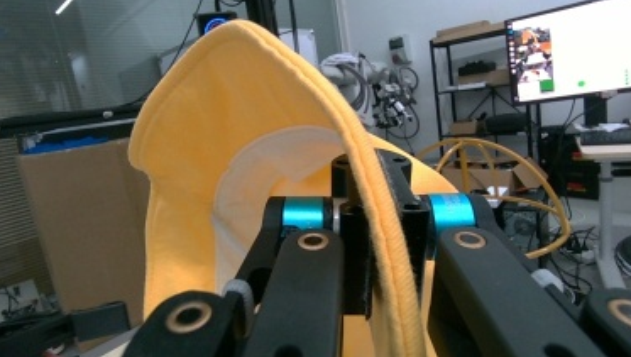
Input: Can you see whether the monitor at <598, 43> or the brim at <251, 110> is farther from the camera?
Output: The monitor.
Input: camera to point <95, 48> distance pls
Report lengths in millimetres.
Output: About 2317 millimetres.
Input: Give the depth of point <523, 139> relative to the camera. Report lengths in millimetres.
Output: About 2750 millimetres.
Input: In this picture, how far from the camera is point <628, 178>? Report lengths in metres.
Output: About 1.45 metres.
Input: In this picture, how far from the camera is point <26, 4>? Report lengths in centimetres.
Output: About 209 centimetres.
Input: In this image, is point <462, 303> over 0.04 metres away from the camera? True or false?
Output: True.
